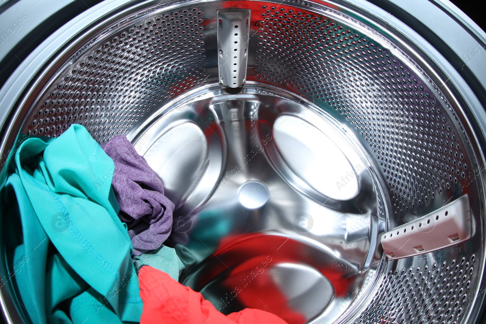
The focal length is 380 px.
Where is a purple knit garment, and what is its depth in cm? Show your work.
Position in the image: (139, 196)
Edges: (118, 136), (157, 247)
Apparent size = sqrt((157 - 118)^2 + (247 - 136)^2) = 118 px
Real size: about 18.0 cm
Distance from the camera = focal length * real size / apparent size = 380 * 18.0 / 118 = 58.0 cm
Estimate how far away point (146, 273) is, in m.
0.507
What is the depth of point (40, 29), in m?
0.460
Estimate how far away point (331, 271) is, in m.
0.651
